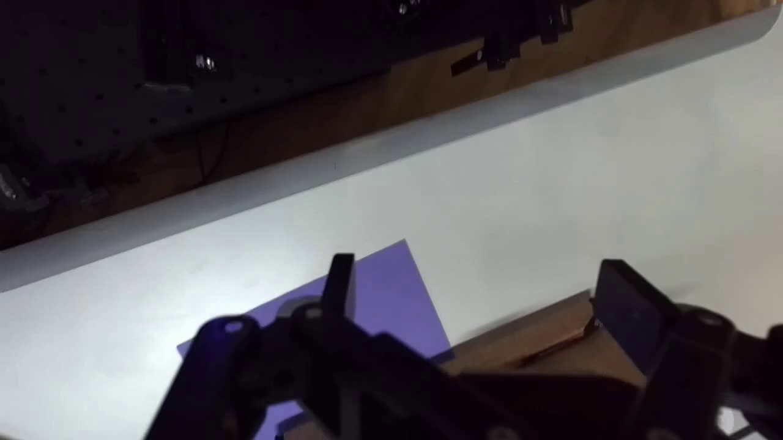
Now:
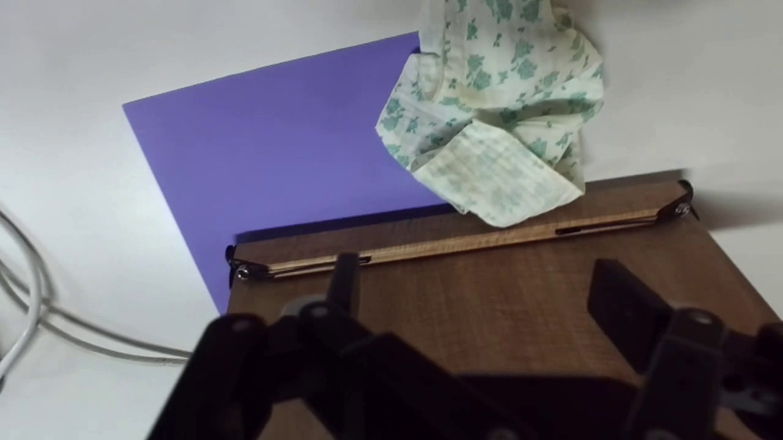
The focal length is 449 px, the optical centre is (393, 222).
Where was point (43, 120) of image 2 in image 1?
[107, 376]
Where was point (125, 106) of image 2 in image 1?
[178, 348]
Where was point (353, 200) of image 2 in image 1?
hidden
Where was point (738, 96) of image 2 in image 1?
[607, 235]
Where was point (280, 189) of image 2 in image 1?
hidden
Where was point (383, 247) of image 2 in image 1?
hidden
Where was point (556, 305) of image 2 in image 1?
hidden
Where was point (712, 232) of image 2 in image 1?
hidden
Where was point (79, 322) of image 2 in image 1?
out of view
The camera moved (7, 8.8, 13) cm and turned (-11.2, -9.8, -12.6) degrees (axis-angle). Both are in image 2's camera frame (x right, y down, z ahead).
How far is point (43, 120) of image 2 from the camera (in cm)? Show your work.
Match in image 1: (107, 376)
Lens distortion: small
Corrected for the turn = (107, 376) rotated by (11.2, 9.8, 12.6) degrees = (198, 225)
Parallax in x = 198 - 43 = 155 px
Pixels from centre = 198 - 393 = -195 px
Depth = (focal length * move right - pixels from centre * move ahead) / parallax = (449 * 7 - (-195) * 13) / 155 = (3143 - (-2535)) / 155 = 5678 / 155 = 36.6 cm
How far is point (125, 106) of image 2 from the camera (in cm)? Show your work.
Match in image 1: (178, 348)
Lens distortion: small
Corrected for the turn = (178, 348) rotated by (11.2, 9.8, 12.6) degrees = (259, 216)
Parallax in x = 259 - 125 = 134 px
Pixels from centre = 259 - 393 = -134 px
Depth = (focal length * move right - pixels from centre * move ahead) / parallax = (449 * 7 - (-134) * 13) / 134 = (3143 - (-1742)) / 134 = 4885 / 134 = 36.5 cm
